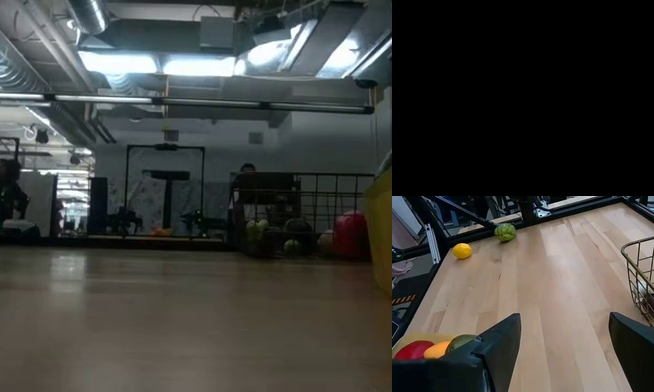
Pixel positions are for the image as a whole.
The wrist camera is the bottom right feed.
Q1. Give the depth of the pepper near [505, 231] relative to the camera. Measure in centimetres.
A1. 62.3 centimetres

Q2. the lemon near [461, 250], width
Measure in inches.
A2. 2.5 inches

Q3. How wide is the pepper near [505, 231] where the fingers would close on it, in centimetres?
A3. 7.5 centimetres

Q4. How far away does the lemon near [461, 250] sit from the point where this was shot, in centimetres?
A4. 60.9 centimetres

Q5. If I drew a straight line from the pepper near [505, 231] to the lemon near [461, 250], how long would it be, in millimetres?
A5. 161 millimetres

